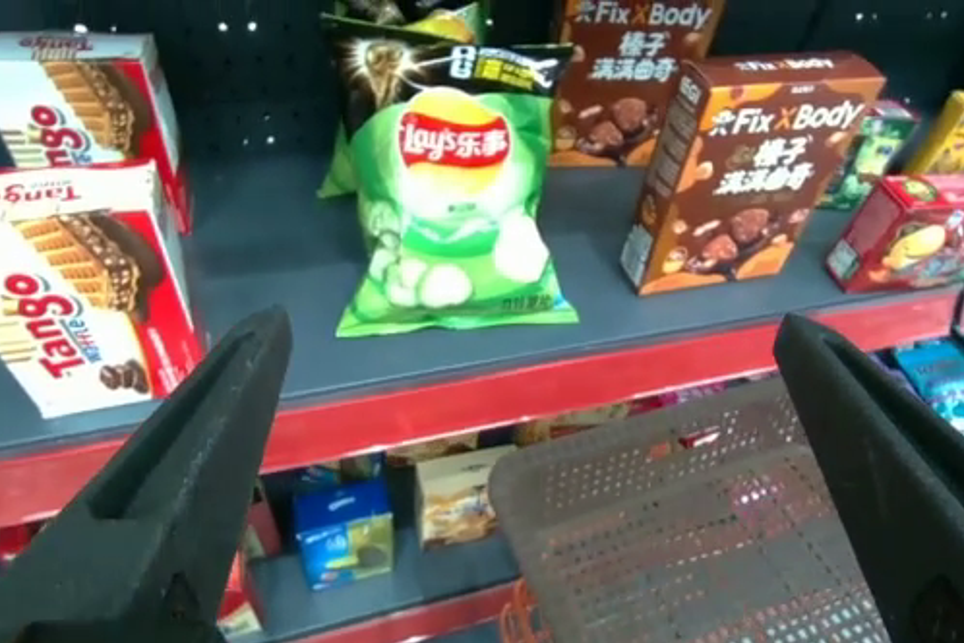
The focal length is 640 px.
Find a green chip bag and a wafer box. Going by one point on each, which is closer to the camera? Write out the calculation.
Green chip bag: at (446, 99), depth ~ 43.1 cm
Wafer box: at (51, 244), depth ~ 29.5 cm
Depths: 29.5 < 43.1
Closer: wafer box
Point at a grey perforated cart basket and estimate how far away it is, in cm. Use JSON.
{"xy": [682, 551], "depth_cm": 53.0}
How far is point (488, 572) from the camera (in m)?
0.815
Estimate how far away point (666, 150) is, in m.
0.429
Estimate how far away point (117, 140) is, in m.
0.433
